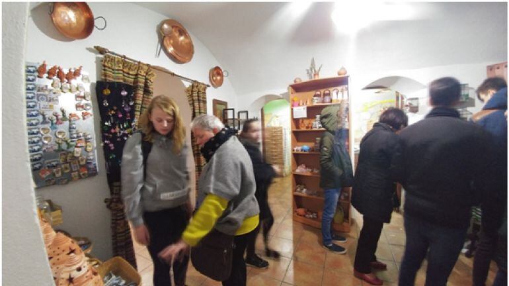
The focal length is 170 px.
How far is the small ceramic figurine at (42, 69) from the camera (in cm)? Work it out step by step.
Opposite edges: (42, 62), (42, 77)
Real size ~ 8.7 cm
Size in the image = 77 - 62 = 15 px
Distance = focal length * real size / size in the image = 170 * 8.7 / 15 = 98.6 cm
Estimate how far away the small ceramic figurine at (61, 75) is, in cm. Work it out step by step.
Opposite edges: (60, 67), (60, 82)
Real size ~ 9.0 cm
Size in the image = 82 - 67 = 15 px
Distance = focal length * real size / size in the image = 170 * 9.0 / 15 = 102.0 cm
